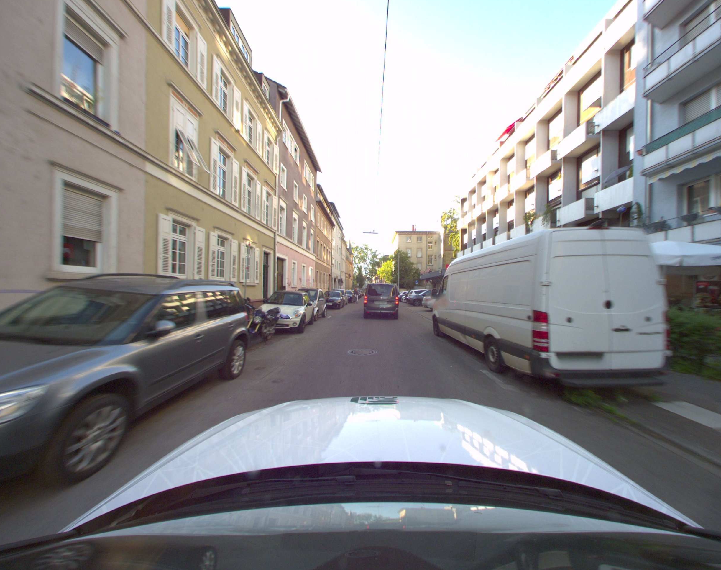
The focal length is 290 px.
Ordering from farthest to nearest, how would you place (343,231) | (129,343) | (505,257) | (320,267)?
1. (343,231)
2. (320,267)
3. (505,257)
4. (129,343)

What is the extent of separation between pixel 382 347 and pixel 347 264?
62730 millimetres

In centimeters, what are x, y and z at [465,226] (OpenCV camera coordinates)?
(1866, -1018, 4987)

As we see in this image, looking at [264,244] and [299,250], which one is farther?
[299,250]

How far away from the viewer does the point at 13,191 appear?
516 centimetres

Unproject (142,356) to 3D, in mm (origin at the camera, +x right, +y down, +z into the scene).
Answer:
(-2153, 701, 2916)

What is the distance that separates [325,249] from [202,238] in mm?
27515

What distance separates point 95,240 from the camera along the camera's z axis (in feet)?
22.3

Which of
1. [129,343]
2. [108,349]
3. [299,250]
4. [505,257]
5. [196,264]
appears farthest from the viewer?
[299,250]

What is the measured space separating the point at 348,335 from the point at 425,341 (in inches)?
98.9

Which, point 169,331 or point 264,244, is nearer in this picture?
point 169,331

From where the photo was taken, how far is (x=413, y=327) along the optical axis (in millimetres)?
11721

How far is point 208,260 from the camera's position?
10902 millimetres

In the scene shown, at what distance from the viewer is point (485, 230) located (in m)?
40.1

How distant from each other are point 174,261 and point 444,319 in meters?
8.88

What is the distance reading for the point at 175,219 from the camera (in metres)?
9.14

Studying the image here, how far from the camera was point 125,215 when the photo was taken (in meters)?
7.34

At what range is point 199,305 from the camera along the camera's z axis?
4096mm

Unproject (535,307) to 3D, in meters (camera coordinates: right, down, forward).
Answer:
(2.59, 0.32, 4.12)

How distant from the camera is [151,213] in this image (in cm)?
821

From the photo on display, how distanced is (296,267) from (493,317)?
19614 mm

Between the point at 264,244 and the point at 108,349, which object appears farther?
the point at 264,244

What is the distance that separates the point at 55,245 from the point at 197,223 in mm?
4666
